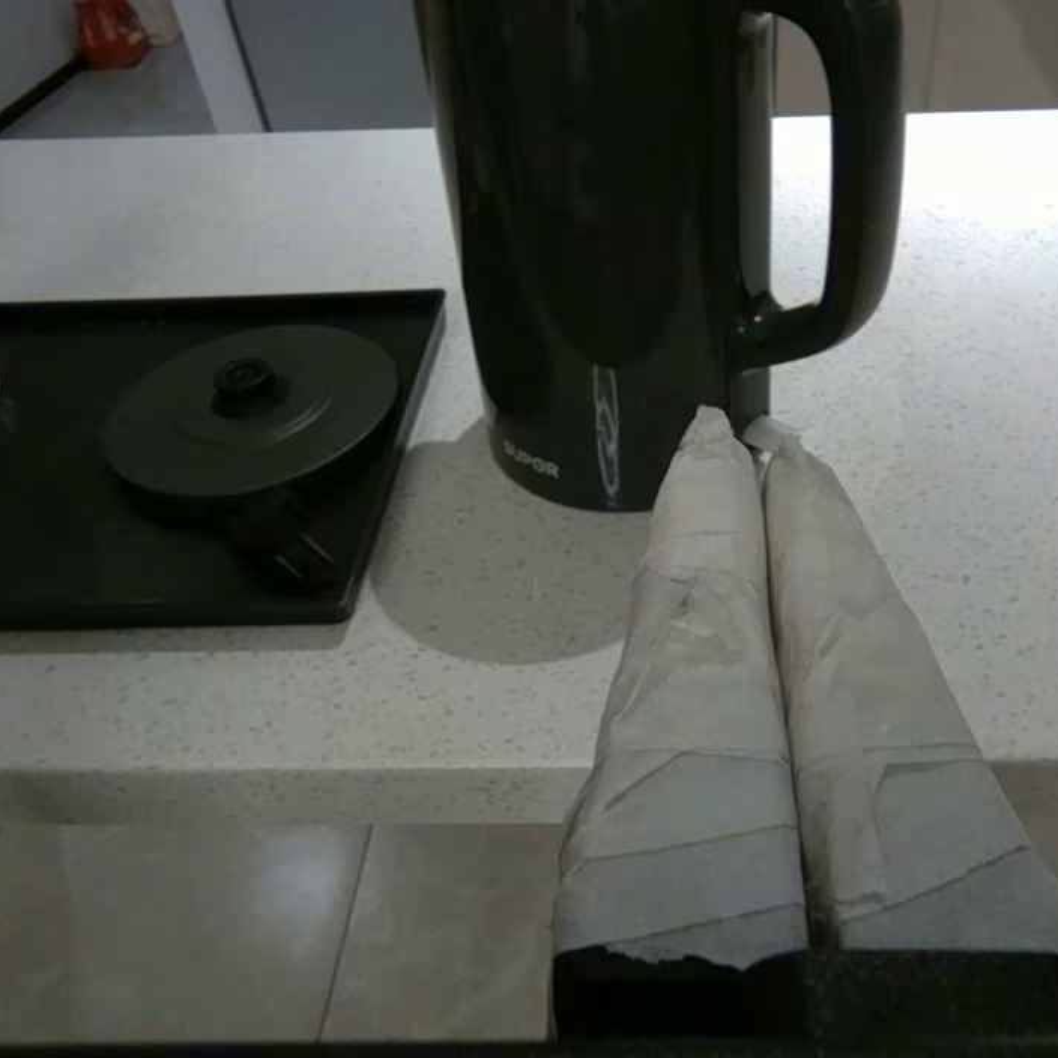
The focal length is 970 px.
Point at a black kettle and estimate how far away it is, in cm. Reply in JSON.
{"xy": [600, 95], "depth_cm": 31.2}
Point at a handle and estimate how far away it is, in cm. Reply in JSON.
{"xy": [867, 197], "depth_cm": 31.3}
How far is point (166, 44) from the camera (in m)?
3.68
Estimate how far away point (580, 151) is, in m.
0.32
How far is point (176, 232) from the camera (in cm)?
62.2
